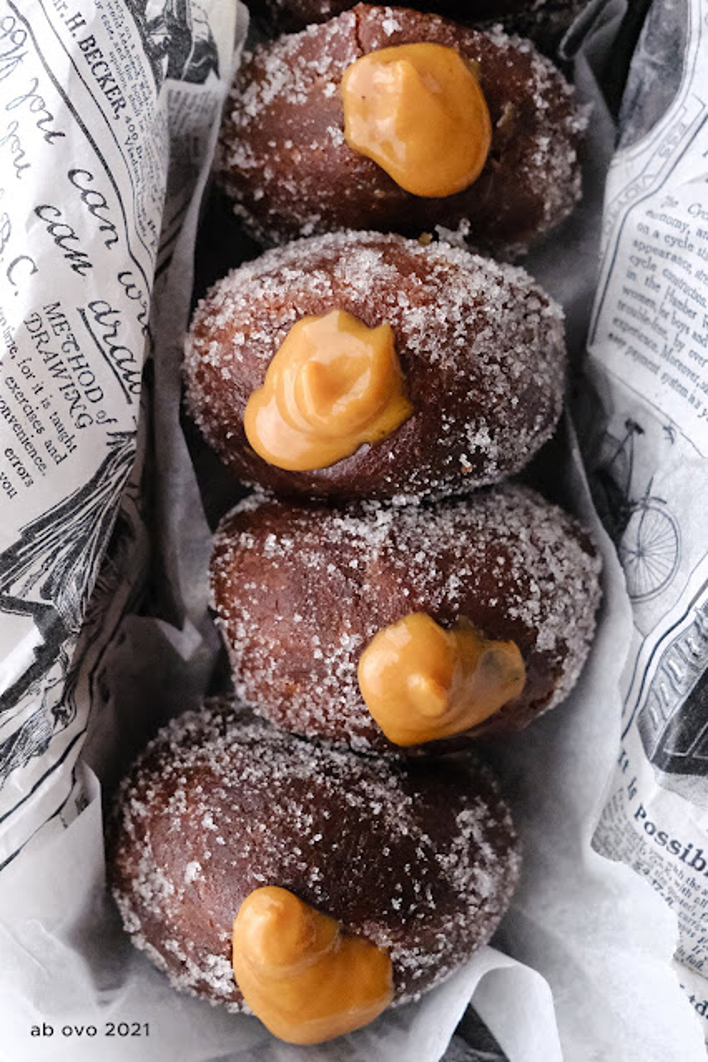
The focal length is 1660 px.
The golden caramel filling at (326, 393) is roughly 35mm across.
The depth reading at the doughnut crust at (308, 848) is 341mm.
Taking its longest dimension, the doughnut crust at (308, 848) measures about 85mm.
